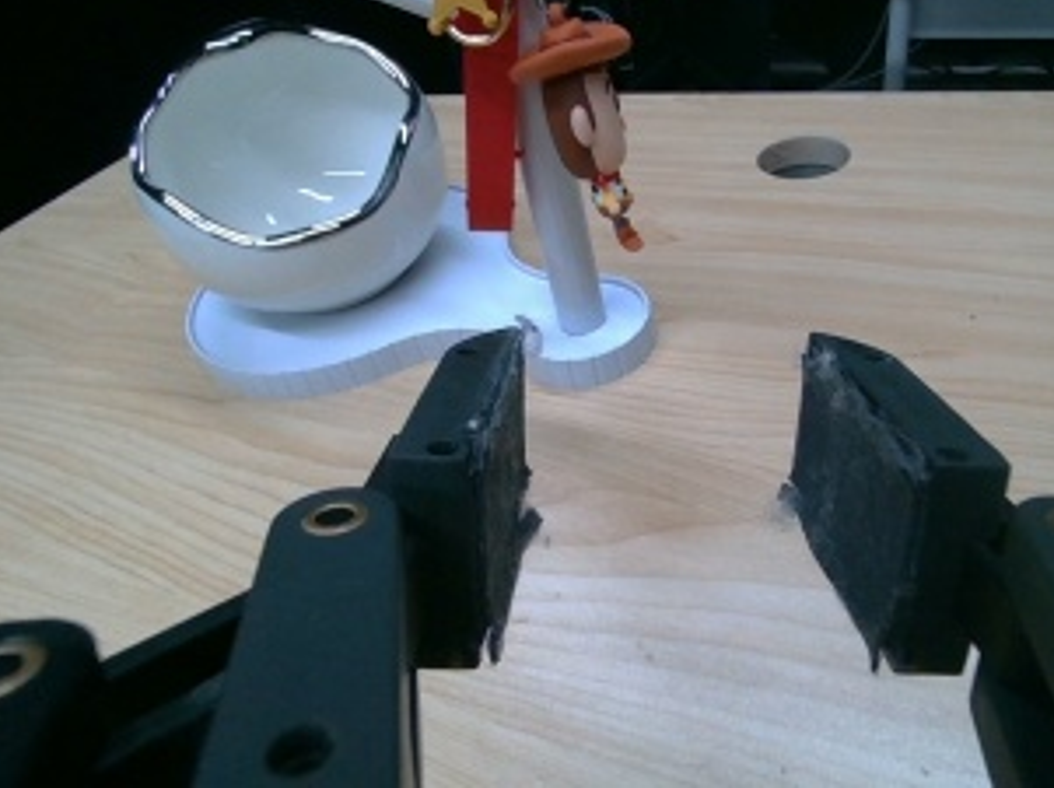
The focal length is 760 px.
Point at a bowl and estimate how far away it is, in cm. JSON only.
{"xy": [285, 159], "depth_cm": 38.5}
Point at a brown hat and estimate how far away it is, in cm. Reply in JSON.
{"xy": [579, 43], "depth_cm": 21.1}
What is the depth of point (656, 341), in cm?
32.1
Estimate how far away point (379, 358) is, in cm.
33.2
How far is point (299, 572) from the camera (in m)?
0.062
